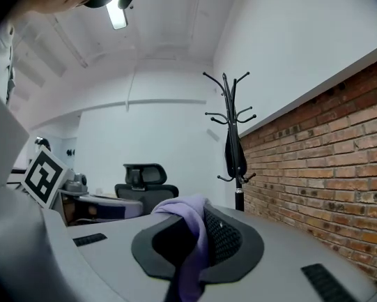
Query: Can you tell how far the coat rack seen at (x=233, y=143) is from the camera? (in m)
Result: Around 0.538 meters.
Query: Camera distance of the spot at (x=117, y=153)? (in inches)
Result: Estimated at 53.7 inches.
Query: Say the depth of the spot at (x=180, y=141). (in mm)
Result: Roughly 1441 millimeters.
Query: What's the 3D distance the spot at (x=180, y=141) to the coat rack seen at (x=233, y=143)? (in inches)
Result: Close to 38.3 inches.
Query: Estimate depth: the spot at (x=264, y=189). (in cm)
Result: The camera is 76.0 centimeters from the spot at (x=264, y=189).
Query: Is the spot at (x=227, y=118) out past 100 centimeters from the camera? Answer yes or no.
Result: No.
